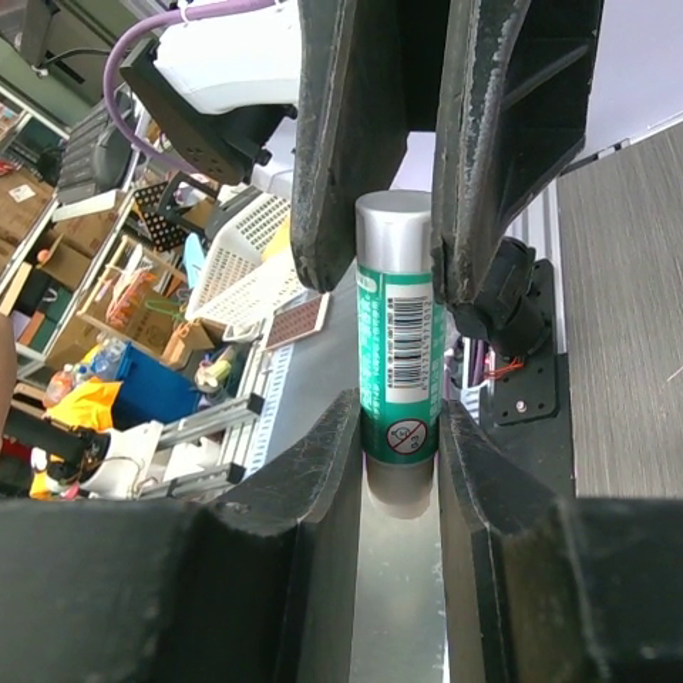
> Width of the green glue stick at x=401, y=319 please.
0.017 m
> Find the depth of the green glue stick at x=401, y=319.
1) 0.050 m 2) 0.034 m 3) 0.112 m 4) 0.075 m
3
